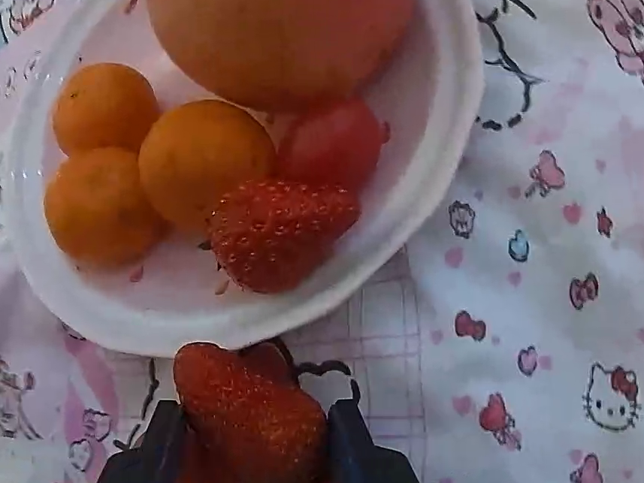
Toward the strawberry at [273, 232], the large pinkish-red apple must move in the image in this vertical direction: down.
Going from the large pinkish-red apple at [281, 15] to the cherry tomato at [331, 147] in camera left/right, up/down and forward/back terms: 15 millimetres right, 29 millimetres down and 23 millimetres forward.
